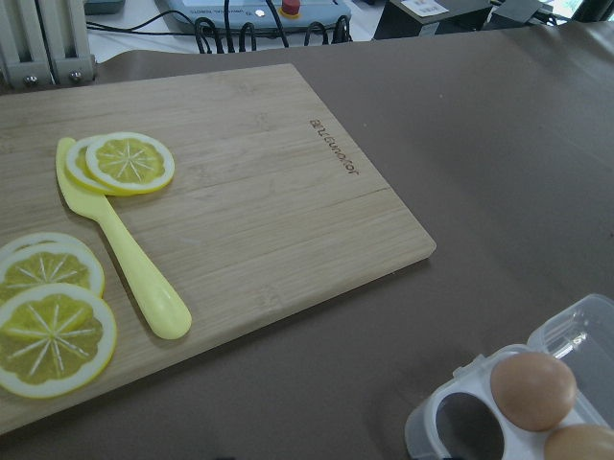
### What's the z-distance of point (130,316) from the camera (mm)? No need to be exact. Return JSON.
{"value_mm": 249}

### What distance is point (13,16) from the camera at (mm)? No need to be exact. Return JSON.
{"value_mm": 318}

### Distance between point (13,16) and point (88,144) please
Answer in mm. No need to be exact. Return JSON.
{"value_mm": 113}

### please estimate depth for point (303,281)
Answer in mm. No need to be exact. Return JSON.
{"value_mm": 294}

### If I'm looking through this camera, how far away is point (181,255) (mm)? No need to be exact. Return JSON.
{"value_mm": 282}

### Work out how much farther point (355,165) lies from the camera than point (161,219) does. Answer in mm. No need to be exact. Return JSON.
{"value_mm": 82}

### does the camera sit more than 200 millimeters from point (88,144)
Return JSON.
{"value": true}

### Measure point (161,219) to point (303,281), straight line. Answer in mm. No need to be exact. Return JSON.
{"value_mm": 102}

